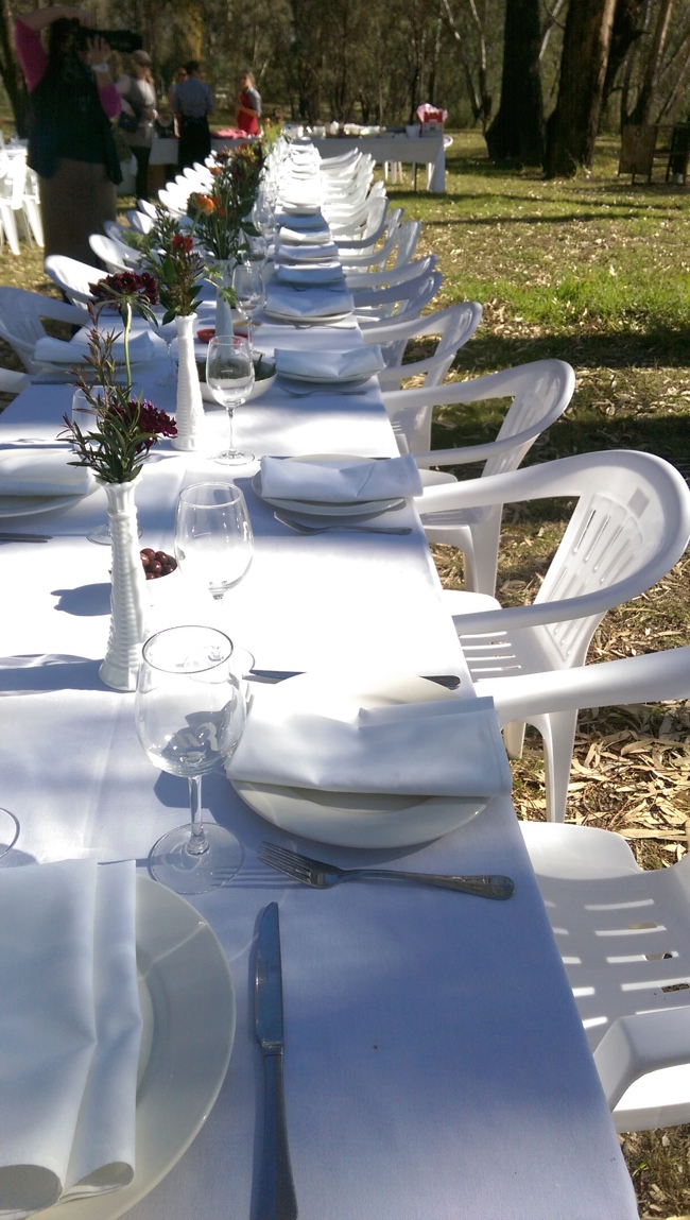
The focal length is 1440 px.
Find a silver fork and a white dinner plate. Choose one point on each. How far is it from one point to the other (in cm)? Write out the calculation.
Silver fork: pixel (338, 875), depth ≈ 111.7 cm
White dinner plate: pixel (355, 805), depth ≈ 116.7 cm
Offset across the image ≈ 4.9 cm
Depth offset = 116.7 − 111.7 = 5.0 cm
Straight-line distance = √(offset across the image² + depth offset²) = √(4.9² + 5.0²) = 7.0 cm
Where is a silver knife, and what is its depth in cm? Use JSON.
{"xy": [297, 673], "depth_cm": 134.1}
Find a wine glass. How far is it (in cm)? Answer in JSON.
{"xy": [190, 745], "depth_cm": 106.6}
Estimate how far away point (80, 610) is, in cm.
145.8
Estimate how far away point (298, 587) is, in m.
1.524
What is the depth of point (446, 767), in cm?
117.9
